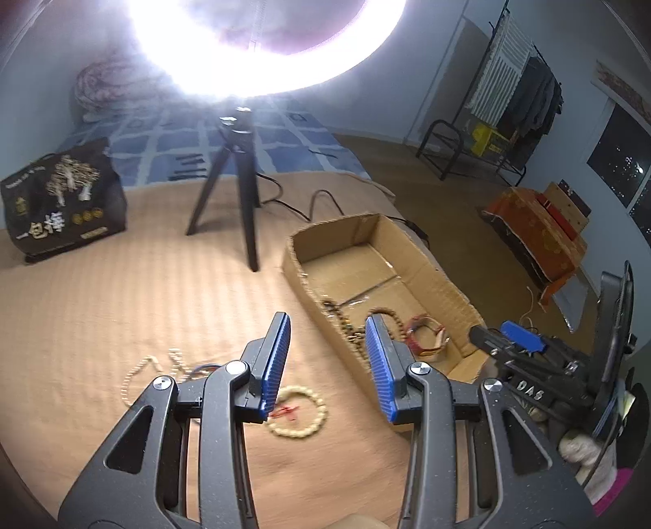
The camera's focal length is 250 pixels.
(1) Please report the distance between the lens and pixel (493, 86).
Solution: roughly 115.8 cm
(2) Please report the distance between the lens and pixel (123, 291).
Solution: roughly 23.9 cm
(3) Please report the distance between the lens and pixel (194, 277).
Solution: roughly 28.8 cm
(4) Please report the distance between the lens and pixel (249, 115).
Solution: roughly 23.1 cm
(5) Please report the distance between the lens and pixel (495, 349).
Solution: roughly 15.9 cm
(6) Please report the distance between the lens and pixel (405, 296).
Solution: roughly 35.0 cm
